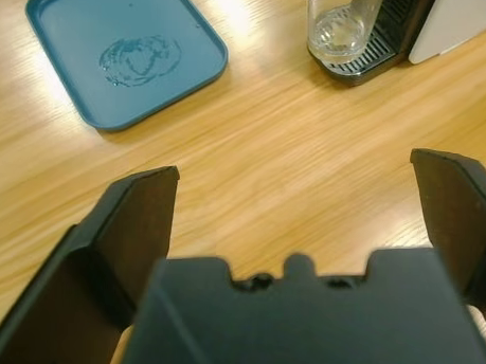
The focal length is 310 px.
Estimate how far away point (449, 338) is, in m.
0.045
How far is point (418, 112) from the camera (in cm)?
34.4
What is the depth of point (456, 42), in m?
0.368
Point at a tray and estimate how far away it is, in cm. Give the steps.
Position in the image: (129, 46)
Edge pixels: (58, 72), (188, 0)
Size in the image = sqrt((188 - 58)^2 + (72 - 0)^2) = 149 px
Actual size: about 17.2 cm
Distance from the camera = focal length * actual size / size in the image = 310 * 17.2 / 149 = 35.8 cm
